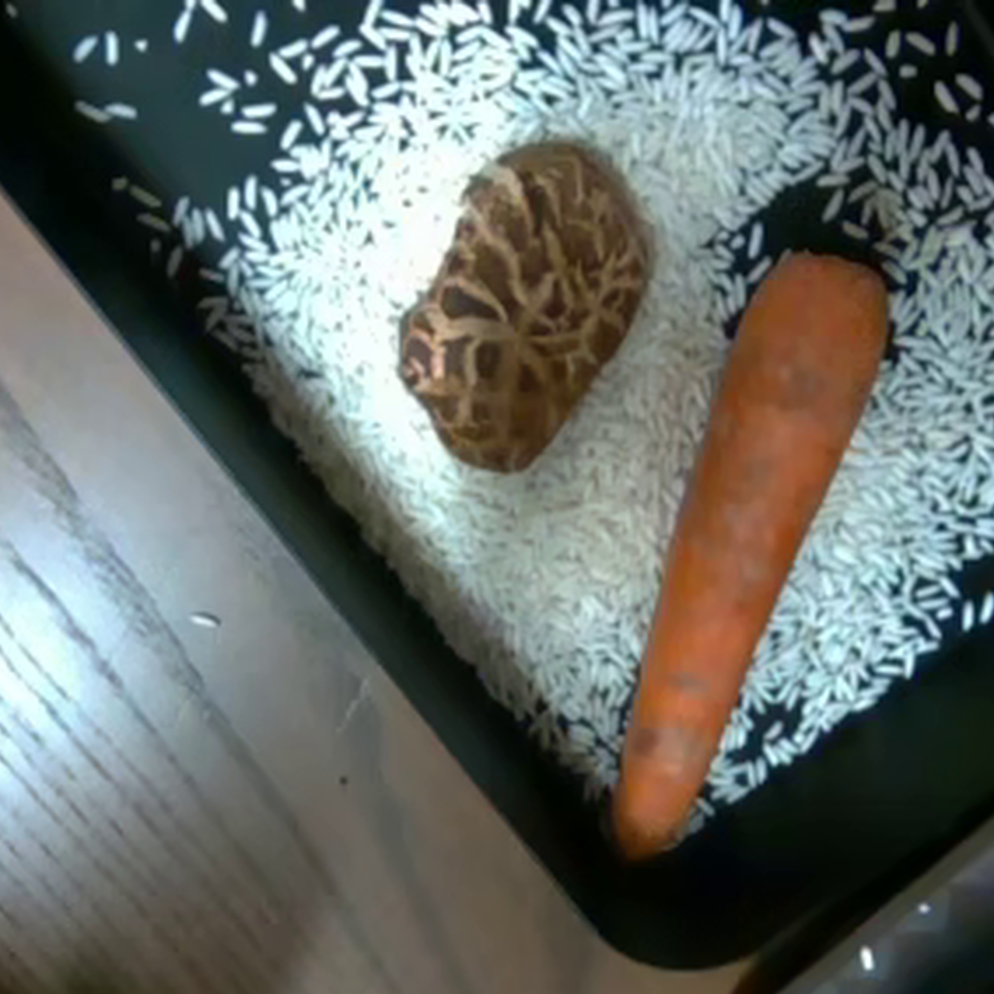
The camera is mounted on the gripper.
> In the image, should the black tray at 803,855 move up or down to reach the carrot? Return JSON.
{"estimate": "up"}
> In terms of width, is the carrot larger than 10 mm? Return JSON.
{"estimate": true}
